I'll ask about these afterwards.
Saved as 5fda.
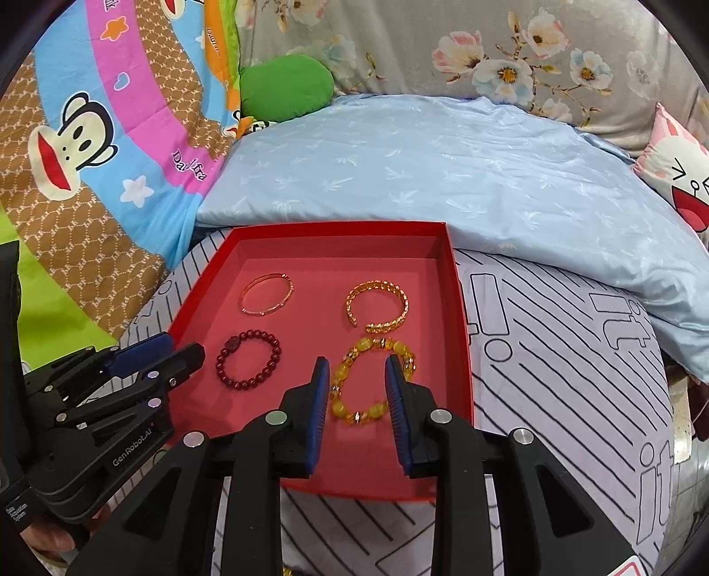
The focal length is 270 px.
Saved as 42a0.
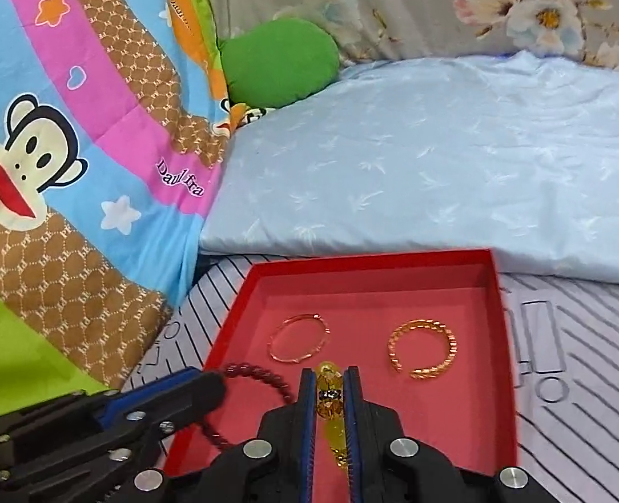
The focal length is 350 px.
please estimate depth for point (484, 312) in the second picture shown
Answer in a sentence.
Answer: It's 28.9 centimetres away.
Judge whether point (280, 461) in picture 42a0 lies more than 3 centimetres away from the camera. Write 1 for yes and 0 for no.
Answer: 1
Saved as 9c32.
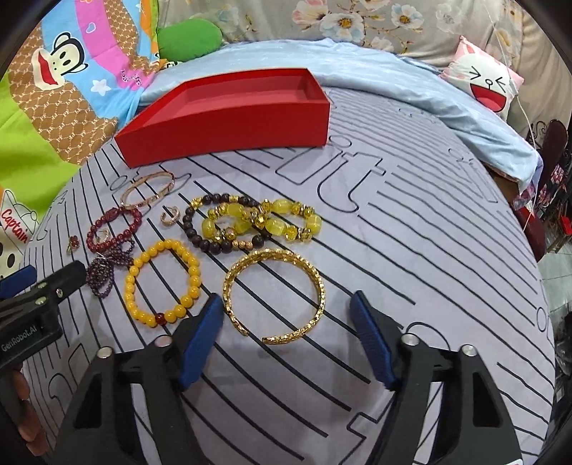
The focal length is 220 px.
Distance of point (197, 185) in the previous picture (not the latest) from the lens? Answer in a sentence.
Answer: I'd estimate 57.6 centimetres.
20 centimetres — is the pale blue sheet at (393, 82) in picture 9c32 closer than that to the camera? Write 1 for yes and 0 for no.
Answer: 0
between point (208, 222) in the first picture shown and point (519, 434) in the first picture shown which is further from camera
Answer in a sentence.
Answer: My answer is point (208, 222) in the first picture shown.
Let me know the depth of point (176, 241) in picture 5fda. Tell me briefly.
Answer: 36.2 centimetres or so.
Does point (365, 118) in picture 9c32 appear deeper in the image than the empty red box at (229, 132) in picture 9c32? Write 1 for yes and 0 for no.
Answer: 1
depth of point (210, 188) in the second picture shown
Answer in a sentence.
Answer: It's about 54.9 centimetres away.
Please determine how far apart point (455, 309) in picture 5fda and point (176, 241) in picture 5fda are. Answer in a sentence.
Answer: The distance is about 40.6 centimetres.
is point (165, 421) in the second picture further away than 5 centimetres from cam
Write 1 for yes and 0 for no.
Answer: 1
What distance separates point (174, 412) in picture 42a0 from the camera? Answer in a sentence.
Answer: Point (174, 412) in picture 42a0 sits about 12.3 centimetres away.
